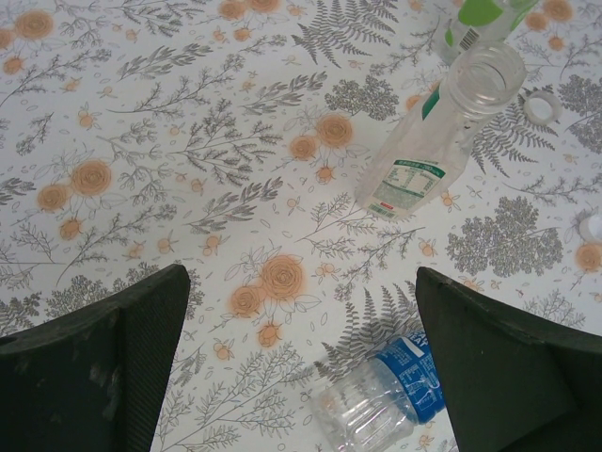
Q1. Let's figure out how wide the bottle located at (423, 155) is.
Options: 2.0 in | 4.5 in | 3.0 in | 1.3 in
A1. 2.0 in

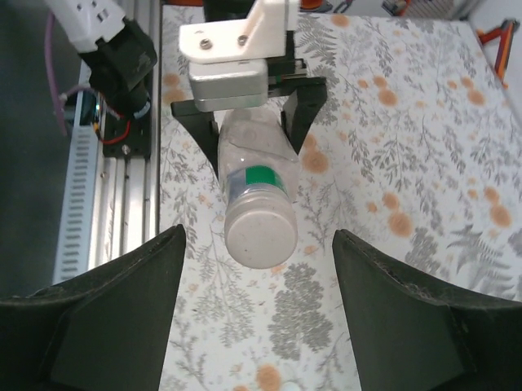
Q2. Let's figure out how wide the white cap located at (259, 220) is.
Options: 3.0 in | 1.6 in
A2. 1.6 in

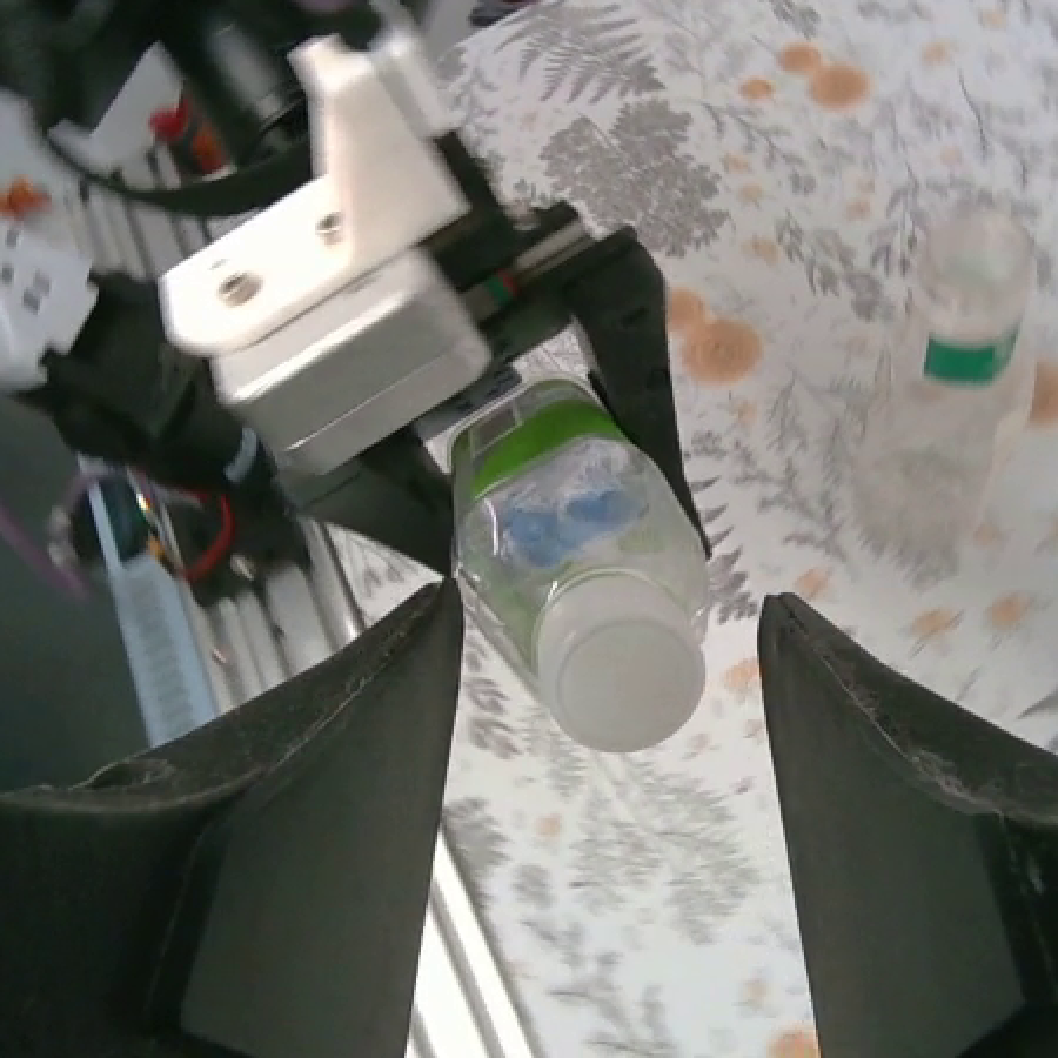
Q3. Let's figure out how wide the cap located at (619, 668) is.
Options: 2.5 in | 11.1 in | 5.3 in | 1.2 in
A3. 1.2 in

